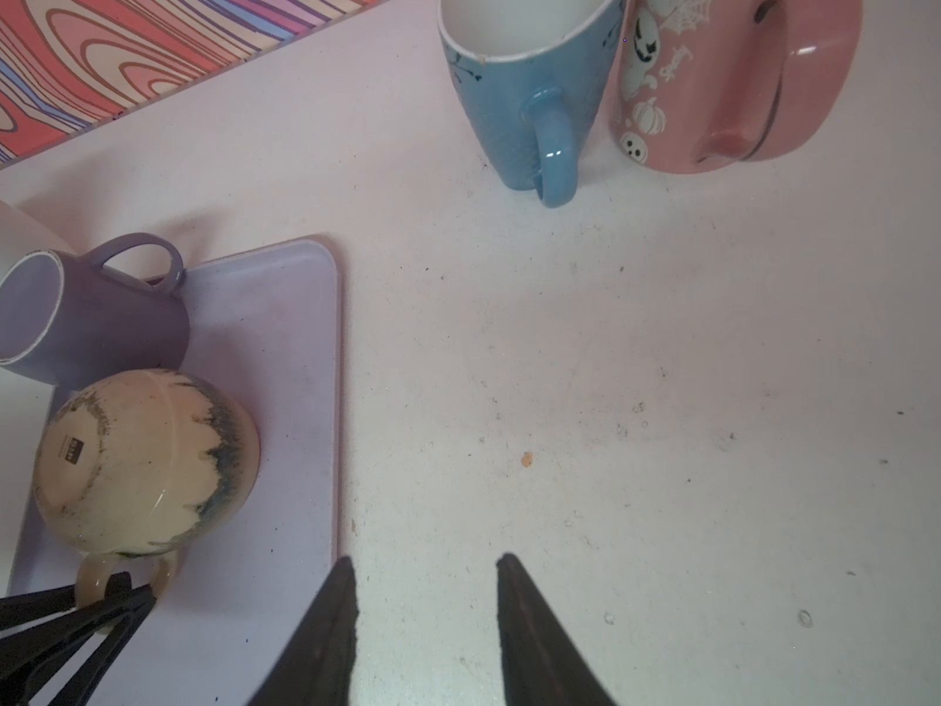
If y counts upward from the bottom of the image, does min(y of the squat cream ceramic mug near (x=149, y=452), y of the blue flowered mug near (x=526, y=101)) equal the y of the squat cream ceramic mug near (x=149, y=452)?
yes
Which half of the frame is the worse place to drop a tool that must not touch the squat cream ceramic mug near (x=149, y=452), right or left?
left
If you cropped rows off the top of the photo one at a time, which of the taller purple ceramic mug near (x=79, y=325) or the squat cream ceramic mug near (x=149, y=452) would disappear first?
the taller purple ceramic mug
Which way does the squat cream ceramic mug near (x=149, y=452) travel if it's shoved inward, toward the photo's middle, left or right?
right
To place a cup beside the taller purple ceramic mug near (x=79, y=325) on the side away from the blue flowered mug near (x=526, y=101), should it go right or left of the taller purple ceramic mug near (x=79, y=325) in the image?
left
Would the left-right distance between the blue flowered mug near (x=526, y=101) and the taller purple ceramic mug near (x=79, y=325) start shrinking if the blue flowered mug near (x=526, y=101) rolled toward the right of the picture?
no
